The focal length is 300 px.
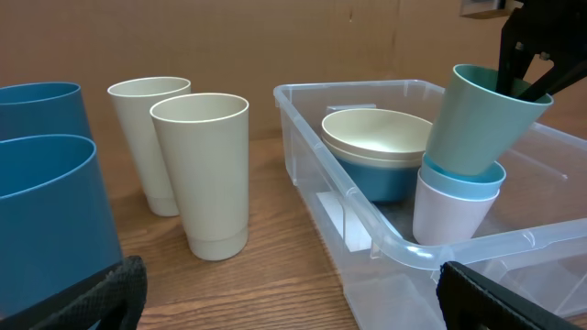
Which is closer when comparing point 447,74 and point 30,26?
point 30,26

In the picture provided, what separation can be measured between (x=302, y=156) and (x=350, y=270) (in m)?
0.158

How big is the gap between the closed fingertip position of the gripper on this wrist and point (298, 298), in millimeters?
219

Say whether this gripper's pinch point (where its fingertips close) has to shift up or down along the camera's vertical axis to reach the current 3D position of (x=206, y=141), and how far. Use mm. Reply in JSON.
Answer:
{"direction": "up", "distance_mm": 55}

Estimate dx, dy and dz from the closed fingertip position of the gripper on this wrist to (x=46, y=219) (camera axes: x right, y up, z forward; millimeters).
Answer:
(-134, 5, 65)

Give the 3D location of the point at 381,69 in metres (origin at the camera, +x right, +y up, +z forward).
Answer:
(0.182, 0.205, 0.627)

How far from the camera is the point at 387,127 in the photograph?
0.481 m

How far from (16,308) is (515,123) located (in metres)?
0.355

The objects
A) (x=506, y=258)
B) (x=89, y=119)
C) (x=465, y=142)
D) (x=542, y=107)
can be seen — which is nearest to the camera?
(x=506, y=258)

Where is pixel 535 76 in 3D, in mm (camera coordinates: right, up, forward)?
(594, 222, 727)

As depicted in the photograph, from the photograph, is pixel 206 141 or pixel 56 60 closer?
pixel 206 141

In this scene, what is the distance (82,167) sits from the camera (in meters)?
0.174

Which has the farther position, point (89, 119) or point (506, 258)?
point (89, 119)

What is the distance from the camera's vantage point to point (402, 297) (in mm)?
202

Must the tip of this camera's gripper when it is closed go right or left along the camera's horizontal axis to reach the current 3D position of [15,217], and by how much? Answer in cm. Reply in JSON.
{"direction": "left", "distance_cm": 14.1}

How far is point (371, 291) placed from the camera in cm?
23.0

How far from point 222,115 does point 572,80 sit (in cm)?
30.5

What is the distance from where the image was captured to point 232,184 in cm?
28.9

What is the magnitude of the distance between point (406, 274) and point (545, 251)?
8.8cm

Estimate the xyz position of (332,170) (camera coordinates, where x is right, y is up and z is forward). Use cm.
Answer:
(3.1, -0.3, 24.9)

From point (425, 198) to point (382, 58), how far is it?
1.323 feet

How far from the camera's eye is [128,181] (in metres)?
0.476

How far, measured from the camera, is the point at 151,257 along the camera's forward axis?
0.335 metres

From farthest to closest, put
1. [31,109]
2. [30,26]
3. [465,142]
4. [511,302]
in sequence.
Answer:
[30,26] → [31,109] → [465,142] → [511,302]

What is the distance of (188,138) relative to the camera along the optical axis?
25.0cm

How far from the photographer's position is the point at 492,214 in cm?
40.4

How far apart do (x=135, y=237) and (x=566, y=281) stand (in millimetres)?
429
